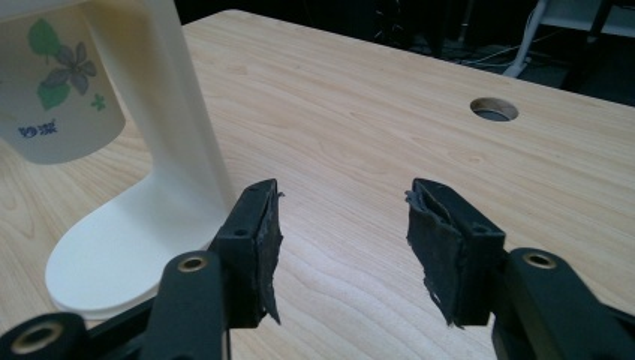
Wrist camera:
* **range to the spot at pixel (247,300):** 7.4 centimeters.
* **measured depth of the spot at pixel (436,225):** 8.4 centimeters.
* **viewer distance to the spot at pixel (45,230):** 26.2 centimeters.
* **distance from camera to the lowest cup at (60,90):** 14.4 centimeters.
* **spatial distance the lowest cup at (60,90) to the spot at pixel (499,125):** 35.9 centimeters.
* **the spot at pixel (429,254) z-depth:** 8.9 centimeters.
